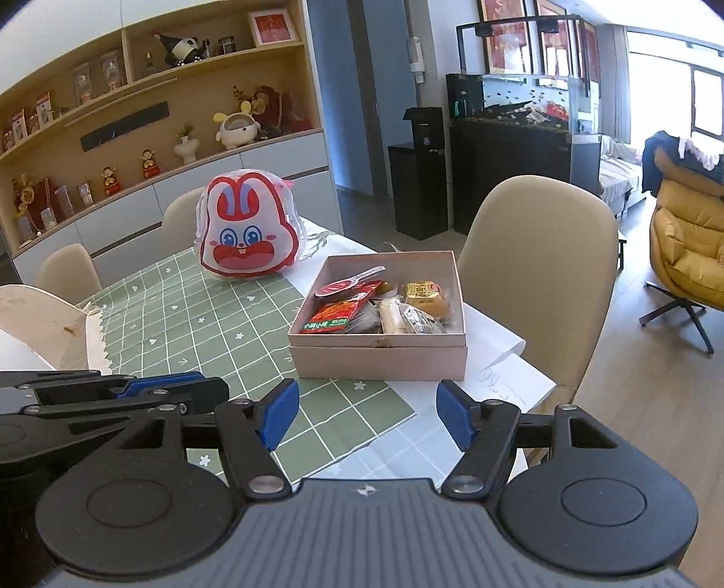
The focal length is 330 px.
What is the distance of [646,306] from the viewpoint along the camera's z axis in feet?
4.983

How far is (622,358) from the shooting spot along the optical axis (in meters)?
1.266

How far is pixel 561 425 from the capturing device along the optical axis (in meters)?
0.074

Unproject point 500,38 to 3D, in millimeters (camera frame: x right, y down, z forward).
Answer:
(1140, -2264, 2015)

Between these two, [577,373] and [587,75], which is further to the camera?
[587,75]

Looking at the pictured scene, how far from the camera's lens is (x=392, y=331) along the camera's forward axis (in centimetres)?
39.4

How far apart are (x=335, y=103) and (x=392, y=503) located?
146.11 inches

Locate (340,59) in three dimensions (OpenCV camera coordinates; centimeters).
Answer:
(-25.3, -245.0, 269.0)

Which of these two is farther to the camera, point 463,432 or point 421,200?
point 421,200

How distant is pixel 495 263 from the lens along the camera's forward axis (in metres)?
0.751

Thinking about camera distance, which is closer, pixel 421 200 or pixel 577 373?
pixel 577 373

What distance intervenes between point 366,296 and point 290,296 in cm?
17.9

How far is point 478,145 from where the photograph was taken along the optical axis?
2013 millimetres

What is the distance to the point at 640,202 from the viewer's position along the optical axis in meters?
2.864

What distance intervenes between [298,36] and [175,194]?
953 mm

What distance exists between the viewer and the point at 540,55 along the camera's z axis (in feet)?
7.419

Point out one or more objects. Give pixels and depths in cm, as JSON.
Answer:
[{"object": "tan chair", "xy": [539, 253], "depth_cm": 64.8}]

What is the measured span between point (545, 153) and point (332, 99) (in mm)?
2393
